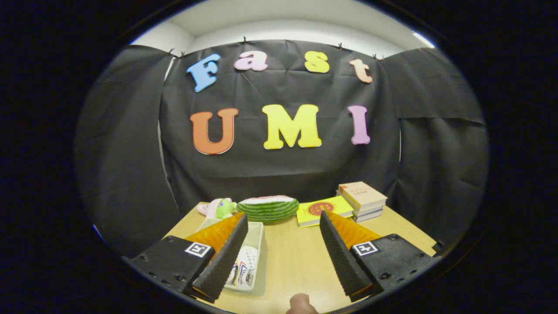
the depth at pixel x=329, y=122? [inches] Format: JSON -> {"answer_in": 34.8}
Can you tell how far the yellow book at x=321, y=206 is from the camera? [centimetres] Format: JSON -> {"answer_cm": 67.3}
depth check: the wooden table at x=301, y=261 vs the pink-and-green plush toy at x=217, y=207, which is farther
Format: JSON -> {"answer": "pink-and-green plush toy"}
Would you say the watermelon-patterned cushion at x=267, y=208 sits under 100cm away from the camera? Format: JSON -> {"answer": true}
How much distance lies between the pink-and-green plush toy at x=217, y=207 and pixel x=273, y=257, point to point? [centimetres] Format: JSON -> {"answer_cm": 36.0}
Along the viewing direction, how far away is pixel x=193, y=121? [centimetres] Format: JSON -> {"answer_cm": 78.5}
